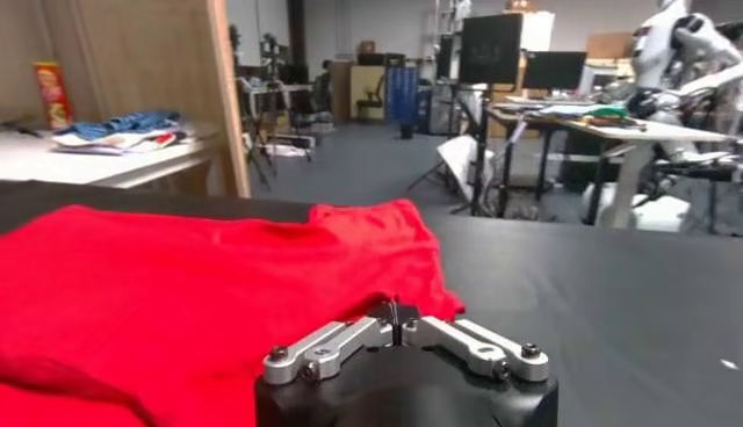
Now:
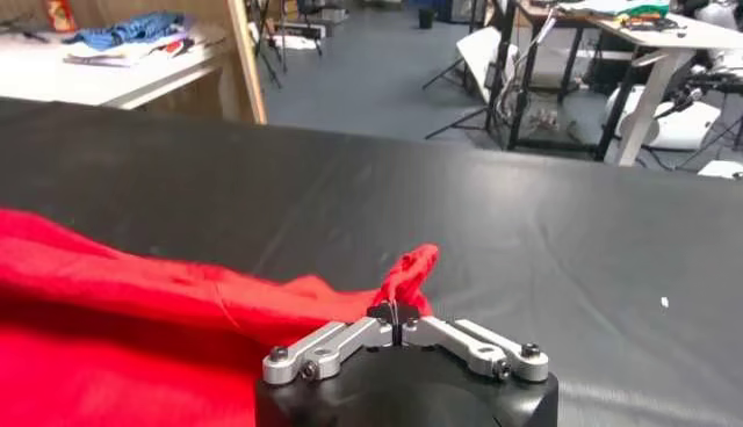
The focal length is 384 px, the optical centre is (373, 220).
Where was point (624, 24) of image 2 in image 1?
[589, 123]
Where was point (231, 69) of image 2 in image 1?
[221, 163]
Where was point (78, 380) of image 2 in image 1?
out of view
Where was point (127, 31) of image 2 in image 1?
[121, 123]
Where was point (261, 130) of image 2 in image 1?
[246, 203]
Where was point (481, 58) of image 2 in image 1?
[461, 159]
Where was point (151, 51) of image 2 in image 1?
[142, 141]
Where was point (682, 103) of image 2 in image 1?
[655, 194]
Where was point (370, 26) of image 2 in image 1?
[356, 137]
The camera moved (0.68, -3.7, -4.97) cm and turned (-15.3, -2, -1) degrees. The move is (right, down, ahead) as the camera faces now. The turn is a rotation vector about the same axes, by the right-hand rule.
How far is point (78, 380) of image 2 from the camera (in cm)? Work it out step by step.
Same point in image 1: out of view, so can't triangulate
Depth by eye ≈ 27.1 cm
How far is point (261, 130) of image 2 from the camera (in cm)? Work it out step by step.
Same point in image 1: (246, 203)
Lens distortion: small
Without the rotation = (246, 203) rotated by (15.3, 2, 1) degrees = (256, 95)
Shift in y = 95 - 130 = -35 px
Pixels from centre = 95 - 220 = -125 px
Depth = (focal length × move down - pixels from centre × move ahead) / shift = (384 × (-3.7) - (-125) × (-4.97)) / (-35) = (-1420.8 - 621.25) / (-35) = -2042.05 / (-35) = 58.3 cm
